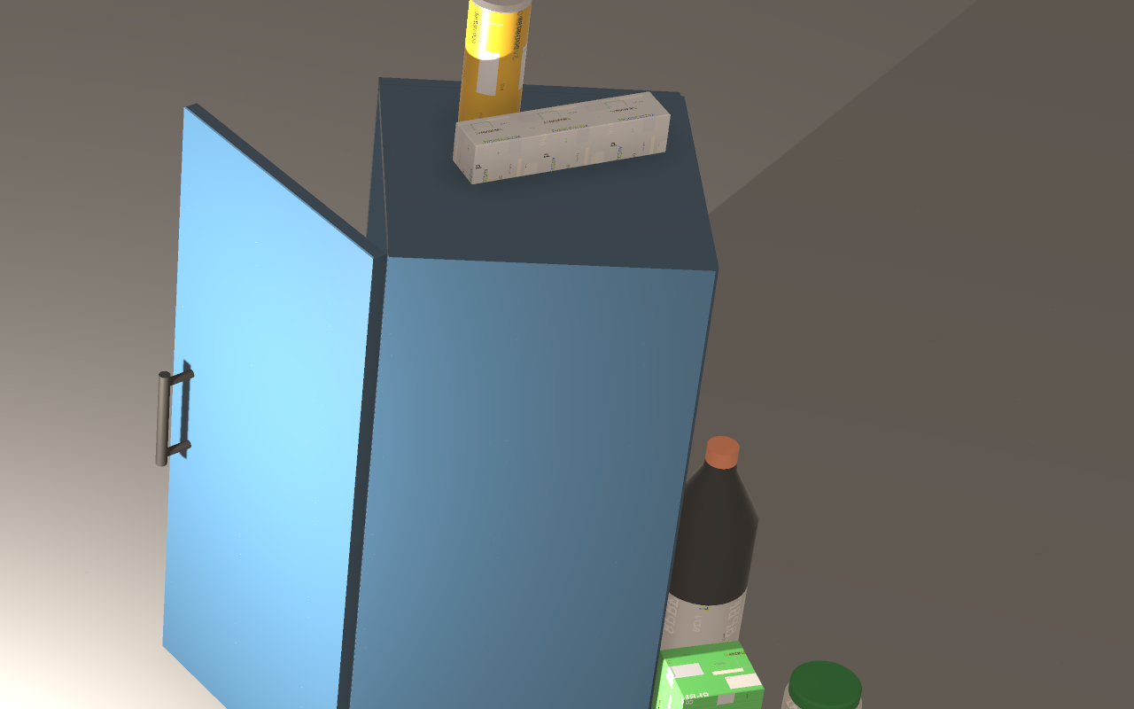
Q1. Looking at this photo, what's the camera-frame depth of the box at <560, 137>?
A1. About 2.80 metres

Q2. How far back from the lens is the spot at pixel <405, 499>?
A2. About 2.83 metres

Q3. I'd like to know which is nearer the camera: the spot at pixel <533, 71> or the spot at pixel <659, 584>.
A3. The spot at pixel <659, 584>

